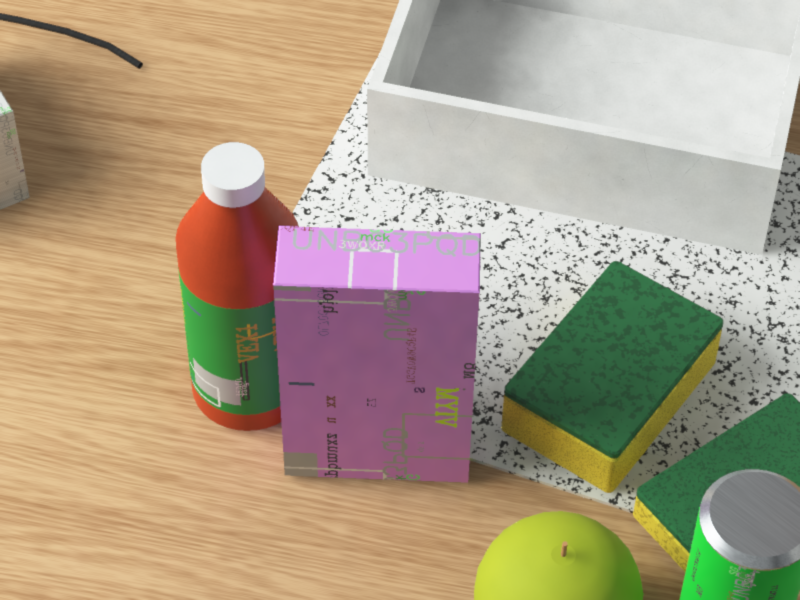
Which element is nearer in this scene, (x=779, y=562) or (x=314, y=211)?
(x=779, y=562)

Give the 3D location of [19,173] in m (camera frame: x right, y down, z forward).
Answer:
(-0.217, -0.072, 1.251)

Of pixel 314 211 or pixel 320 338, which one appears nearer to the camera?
pixel 320 338

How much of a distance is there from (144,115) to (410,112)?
17.9cm

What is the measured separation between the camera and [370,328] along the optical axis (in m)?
1.048

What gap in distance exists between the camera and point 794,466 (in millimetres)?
1129

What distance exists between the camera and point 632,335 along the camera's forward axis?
1162 mm

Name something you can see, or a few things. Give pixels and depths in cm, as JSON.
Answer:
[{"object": "box", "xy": [376, 351], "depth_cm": 106.2}]

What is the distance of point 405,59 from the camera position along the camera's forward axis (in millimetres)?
1286

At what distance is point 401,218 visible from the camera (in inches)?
49.66

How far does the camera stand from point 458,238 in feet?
3.418

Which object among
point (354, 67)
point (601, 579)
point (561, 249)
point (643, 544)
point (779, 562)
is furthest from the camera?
point (354, 67)

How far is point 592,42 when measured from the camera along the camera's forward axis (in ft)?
4.413

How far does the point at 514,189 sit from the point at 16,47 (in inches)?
12.83

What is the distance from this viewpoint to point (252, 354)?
3.663 ft

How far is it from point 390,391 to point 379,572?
0.099 metres

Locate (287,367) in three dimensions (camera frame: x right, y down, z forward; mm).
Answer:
(-55, 33, 1075)

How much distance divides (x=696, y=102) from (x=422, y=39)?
0.169 metres
